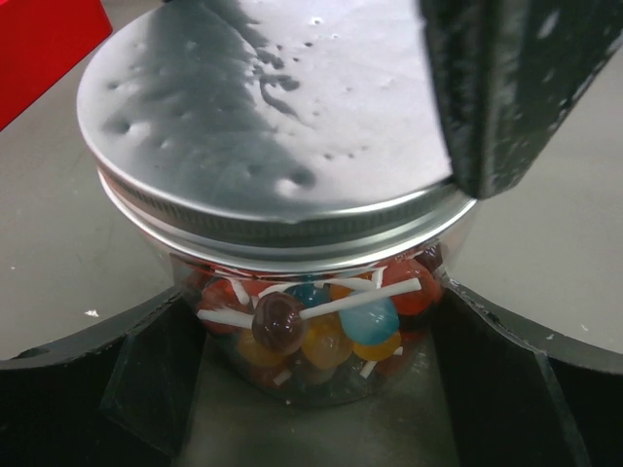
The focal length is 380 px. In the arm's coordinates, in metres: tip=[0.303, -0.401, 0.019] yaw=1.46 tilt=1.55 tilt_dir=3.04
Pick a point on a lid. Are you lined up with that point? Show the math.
Lid: pixel (256, 124)
Spot straight below the gripper: (318, 283)
Gap right in the image ≈ -0.002 m
Gap up in the image ≈ -0.024 m (as if seen from straight overhead; perspective puts the point's pixel above the landing spot)
Image right, in the arm's axes = (cos(yaw), sin(yaw)) = (cos(1.46), sin(1.46)) = (0.111, 0.994)
Image up, in the arm's axes = (-sin(yaw), cos(yaw)) = (-0.994, 0.111)
Move = gap right * image right + gap up * image up = -0.002 * (0.111, 0.994) + (-0.024) * (-0.994, 0.111) = (0.024, -0.005) m
Target = tip + move = (0.303, -0.401) + (0.024, -0.005) = (0.327, -0.406) m
Length of the move = sqrt(0.024^2 + (-0.005)^2) = 0.025 m
Lined up (within 0.02 m)? 0.025 >= 0.02, so no
